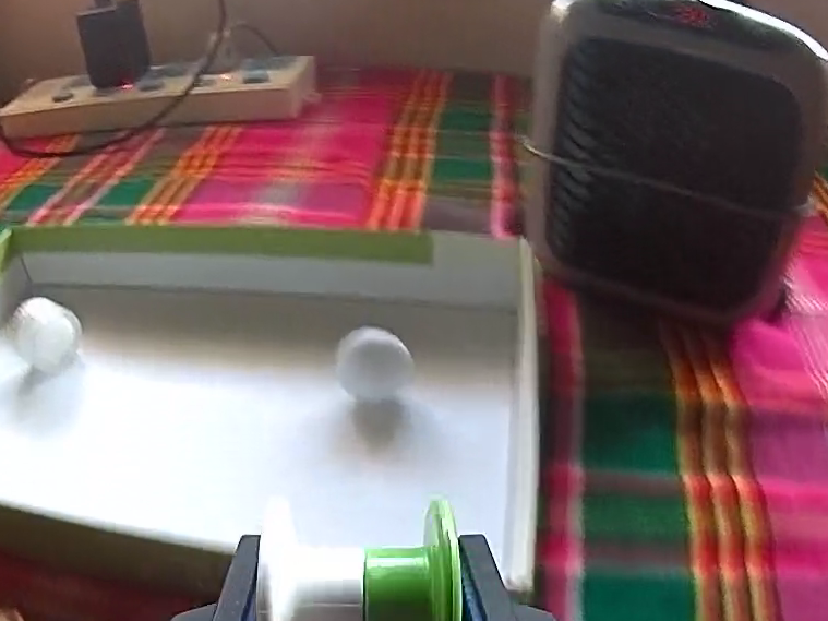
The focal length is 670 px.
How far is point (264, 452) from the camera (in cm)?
22.7
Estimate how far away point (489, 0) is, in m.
0.454
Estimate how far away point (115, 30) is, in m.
0.426
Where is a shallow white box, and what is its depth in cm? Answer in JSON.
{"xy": [199, 405], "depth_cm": 24.5}
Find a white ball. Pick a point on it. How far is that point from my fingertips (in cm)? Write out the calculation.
Where the fingertips would meet: pixel (360, 571), depth: about 12.9 cm
White ball: pixel (374, 366), depth: about 22.7 cm
Ahead = object depth - fingertip depth = 22.7 - 12.9 = 9.8 cm
Right of the fingertips: about 0.5 cm
Down from the fingertips: about -4.3 cm
Straight-line distance = sqrt(ahead^2 + right^2 + down^2) = sqrt(9.8^2 + 0.5^2 + (-4.3)^2) = 10.7 cm
